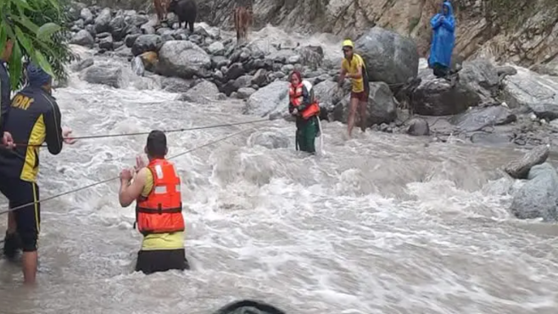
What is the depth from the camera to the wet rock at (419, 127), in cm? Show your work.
Edge pixels: (406, 130), (429, 129)
Actual size across the view ~ 37.5 cm
Size in pixels = sqrt((429 - 406)**2 + (130 - 129)**2) = 23 px
Focal length ~ 730 px
Depth = focal length * actual size / size in pixels = 730 * 37.5 / 23 = 1190.2 cm
